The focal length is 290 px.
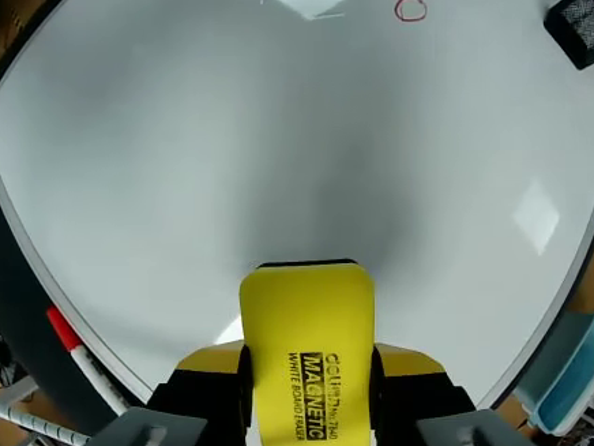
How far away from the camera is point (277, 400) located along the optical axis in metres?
0.088

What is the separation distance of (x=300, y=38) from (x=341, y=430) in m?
0.217

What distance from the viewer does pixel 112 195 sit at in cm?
16.4

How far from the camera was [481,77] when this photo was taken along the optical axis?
167 mm

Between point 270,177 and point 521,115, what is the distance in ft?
0.669

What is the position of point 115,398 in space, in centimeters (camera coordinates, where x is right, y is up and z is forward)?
(-14.4, -13.6, 15.9)

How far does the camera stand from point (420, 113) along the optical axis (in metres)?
0.166

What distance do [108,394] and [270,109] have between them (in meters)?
0.241

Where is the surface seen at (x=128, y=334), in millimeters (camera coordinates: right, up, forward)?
(-116, -76, 162)

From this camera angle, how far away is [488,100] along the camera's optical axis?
6.57 inches

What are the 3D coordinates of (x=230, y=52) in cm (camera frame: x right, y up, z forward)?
(-4.6, 11.4, 16.6)

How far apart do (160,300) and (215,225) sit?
0.062 meters

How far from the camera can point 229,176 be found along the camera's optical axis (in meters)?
0.164

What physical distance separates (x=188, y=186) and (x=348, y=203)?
3.77 inches

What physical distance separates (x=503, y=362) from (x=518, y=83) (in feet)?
0.758

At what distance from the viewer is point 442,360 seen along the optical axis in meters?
0.164

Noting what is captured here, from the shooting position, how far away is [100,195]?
16.4 cm

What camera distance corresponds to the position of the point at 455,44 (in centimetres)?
16.7
